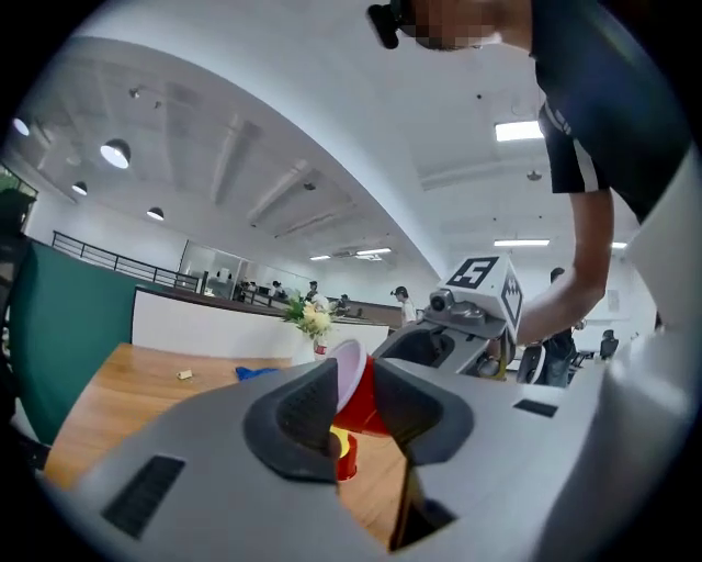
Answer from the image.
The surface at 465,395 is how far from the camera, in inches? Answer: 2.0 in
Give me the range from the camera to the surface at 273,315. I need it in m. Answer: 0.740 m
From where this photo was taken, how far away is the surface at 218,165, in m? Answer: 2.539 m
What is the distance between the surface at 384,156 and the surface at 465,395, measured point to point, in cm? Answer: 220.9 cm
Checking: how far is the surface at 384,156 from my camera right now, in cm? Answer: 164.6 cm
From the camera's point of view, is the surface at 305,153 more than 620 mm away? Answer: Yes
